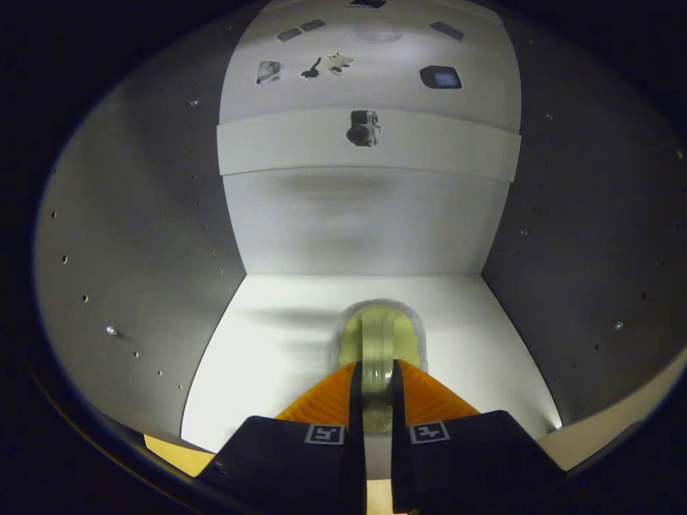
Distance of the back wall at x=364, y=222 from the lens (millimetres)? Roughly 263 mm from the viewpoint.
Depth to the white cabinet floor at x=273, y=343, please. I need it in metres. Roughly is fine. Roughly 0.21 m from the viewpoint.
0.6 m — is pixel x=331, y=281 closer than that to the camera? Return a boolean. True
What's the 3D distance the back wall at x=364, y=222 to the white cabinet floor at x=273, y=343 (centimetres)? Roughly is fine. My estimate is 18 cm.
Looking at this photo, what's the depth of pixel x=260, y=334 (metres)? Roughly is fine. I'd say 0.22 m.
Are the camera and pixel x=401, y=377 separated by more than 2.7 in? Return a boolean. True
